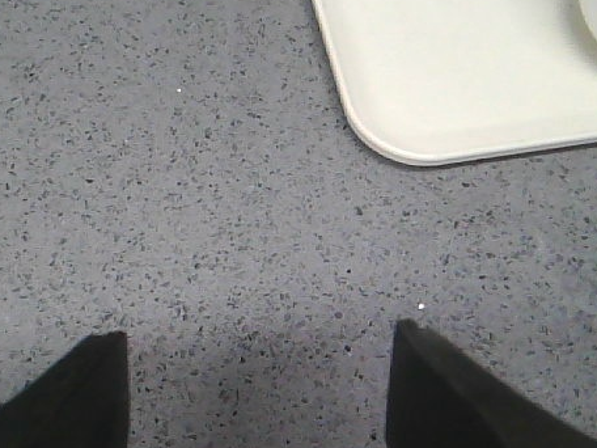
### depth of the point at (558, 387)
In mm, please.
Around 252 millimetres.

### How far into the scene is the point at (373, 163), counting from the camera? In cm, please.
Around 28.7 centimetres.

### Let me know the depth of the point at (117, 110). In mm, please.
Around 285 millimetres.

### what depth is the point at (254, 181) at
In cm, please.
Around 27.7 centimetres.

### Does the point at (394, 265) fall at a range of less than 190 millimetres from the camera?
Nope.

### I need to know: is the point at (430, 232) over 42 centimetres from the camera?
Nope.

